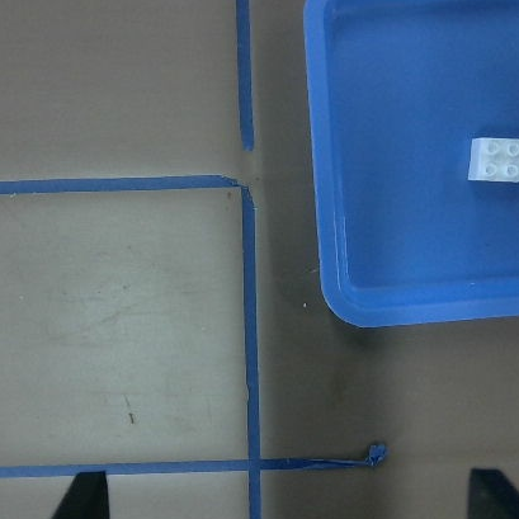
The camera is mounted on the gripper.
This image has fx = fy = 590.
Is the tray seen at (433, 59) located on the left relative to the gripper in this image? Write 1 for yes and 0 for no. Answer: 0
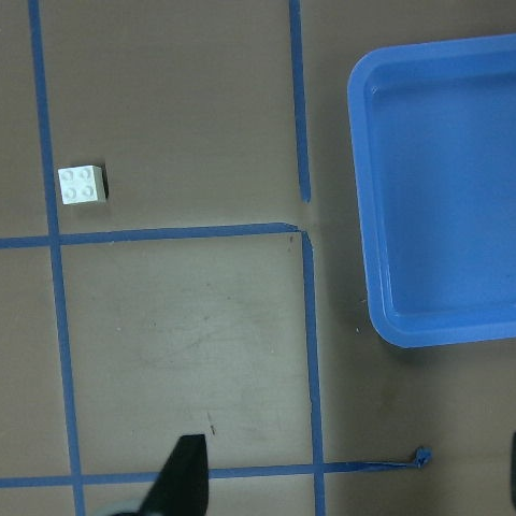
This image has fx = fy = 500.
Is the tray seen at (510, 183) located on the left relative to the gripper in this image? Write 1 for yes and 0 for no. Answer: 0
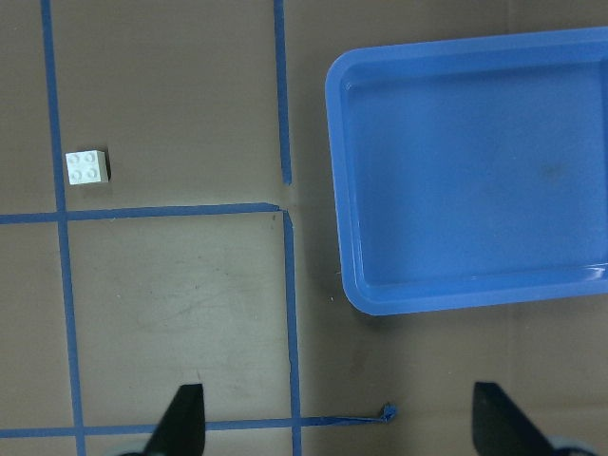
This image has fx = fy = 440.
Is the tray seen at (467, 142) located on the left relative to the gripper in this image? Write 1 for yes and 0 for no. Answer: 0
